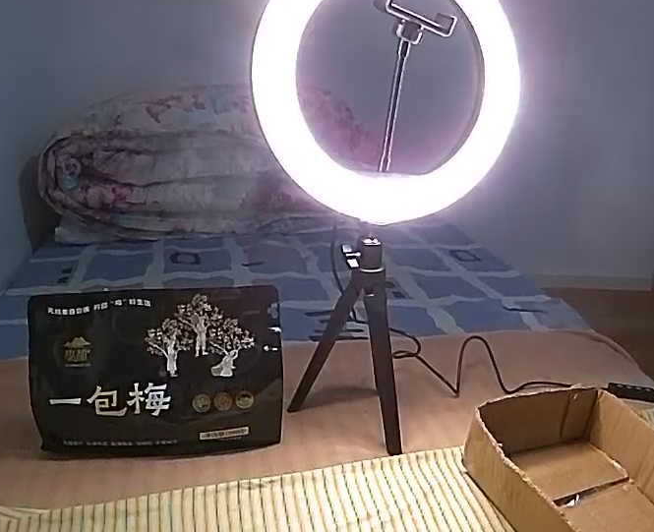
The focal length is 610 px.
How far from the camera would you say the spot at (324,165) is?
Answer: 510 mm.
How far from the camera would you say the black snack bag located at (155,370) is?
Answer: 531 mm.
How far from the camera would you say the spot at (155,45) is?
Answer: 1645 mm.
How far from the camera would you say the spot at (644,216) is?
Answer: 2149 mm.
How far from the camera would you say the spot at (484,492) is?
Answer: 498 mm.
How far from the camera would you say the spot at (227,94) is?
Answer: 1290 mm.
